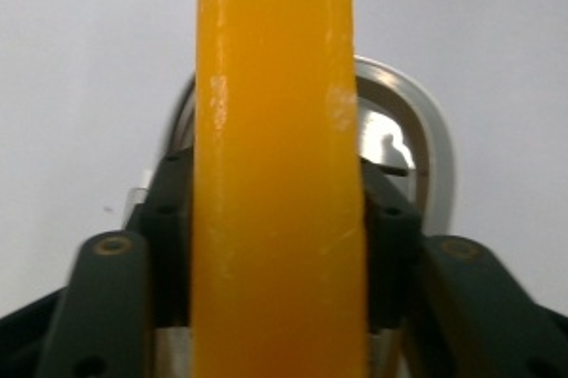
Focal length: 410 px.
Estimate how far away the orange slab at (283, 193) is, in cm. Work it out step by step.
True span ≈ 3.1 cm
Edges: (194, 193), (361, 193)
Span in pixels = 361 − 194 = 167 px
Depth = focal length × true span / span in pixels = 410 × 3.1 / 167 = 7.6 cm
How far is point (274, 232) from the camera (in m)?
0.075
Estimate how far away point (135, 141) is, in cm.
17.5
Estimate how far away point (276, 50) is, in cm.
8.0
